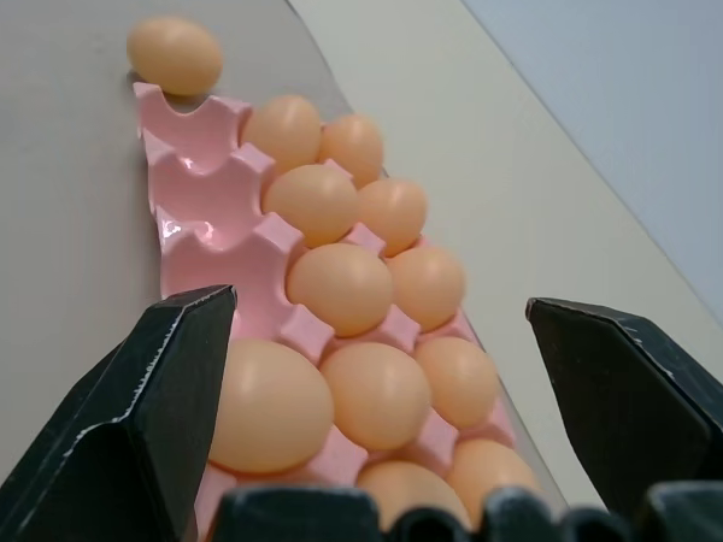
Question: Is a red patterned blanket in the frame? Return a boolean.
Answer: False

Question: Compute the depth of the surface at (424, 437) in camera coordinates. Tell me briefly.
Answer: Around 173 millimeters.

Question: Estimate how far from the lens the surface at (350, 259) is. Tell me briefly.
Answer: Depth: 191 millimeters.

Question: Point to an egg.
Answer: (268, 406)

